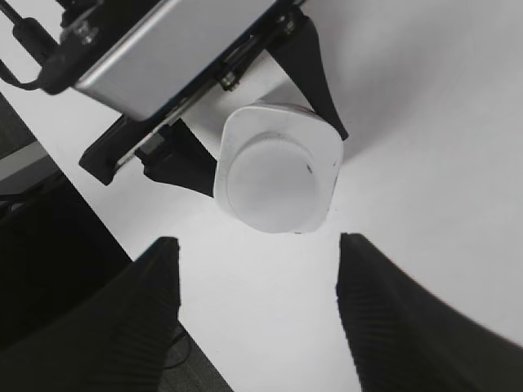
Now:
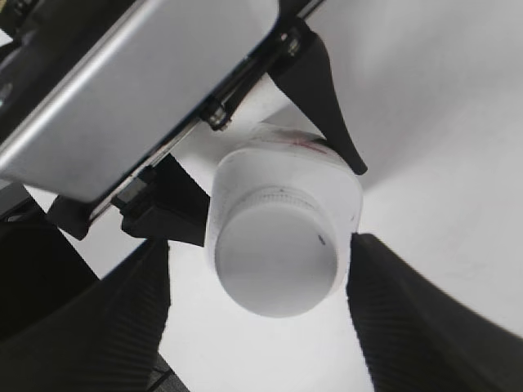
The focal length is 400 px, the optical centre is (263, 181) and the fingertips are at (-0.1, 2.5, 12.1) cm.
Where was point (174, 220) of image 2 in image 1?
[188, 168]
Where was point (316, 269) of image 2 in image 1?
[306, 191]
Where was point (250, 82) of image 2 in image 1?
[253, 55]
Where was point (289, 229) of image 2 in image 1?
[286, 161]
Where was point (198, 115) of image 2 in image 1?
[213, 76]
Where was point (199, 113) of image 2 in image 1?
[214, 75]
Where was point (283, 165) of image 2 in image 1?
[280, 118]
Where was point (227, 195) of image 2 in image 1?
[235, 142]
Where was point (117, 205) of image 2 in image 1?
[139, 156]
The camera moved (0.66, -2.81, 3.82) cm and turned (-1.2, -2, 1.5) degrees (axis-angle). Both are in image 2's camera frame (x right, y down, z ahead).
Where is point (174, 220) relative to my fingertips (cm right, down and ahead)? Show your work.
In image 1: (188, 168)
Lens distortion: small
Without the rotation = (188, 168) rotated by (1.2, 2, -1.5) degrees = (202, 161)
Parallax in y = 161 - 220 = -59 px
Pixels from centre = 161 - 181 = -20 px
Depth = (focal length * move down - pixels from centre * move ahead) / parallax = (400 * (-2.81) - (-20) * 3.82) / (-59) = (-1124 - (-76.4)) / (-59) = -1047.6 / (-59) = 17.8 cm
Right of the camera = (x - centre x) * depth / focal length = (174 - 263) * 17.8 / 400 = -4.0 cm
Down from the camera = (y - centre y) * depth / focal length = (220 - 181) * 17.8 / 400 = 1.7 cm
Offset = (right, down, depth) - fingertips = (-4.0, 1.7, 17.8) - (-0.1, 2.5, 12.1) = (-3.9, -0.8, 5.7) cm
Between the fingers? no
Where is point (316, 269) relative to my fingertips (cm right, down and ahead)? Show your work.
In image 1: (306, 191)
Lens distortion: small
Without the rotation = (306, 191) rotated by (1.2, 2, -1.5) degrees = (320, 181)
Parallax in y = 181 - 269 = -88 px
Pixels from centre = 181 - 181 = 0 px
Depth = (focal length * move down - pixels from centre * move ahead) / parallax = (400 * (-2.81) - 0 * 3.82) / (-88) = (-1124 - 0) / (-88) = -1124 / (-88) = 12.8 cm
Right of the camera = (x - centre x) * depth / focal length = (316 - 263) * 12.8 / 400 = 1.7 cm
Down from the camera = (y - centre y) * depth / focal length = (269 - 181) * 12.8 / 400 = 2.8 cm
Offset = (right, down, depth) - fingertips = (1.7, 2.8, 12.8) - (-0.1, 2.5, 12.1) = (1.8, 0.3, 0.7) cm
Between the fingers? yes
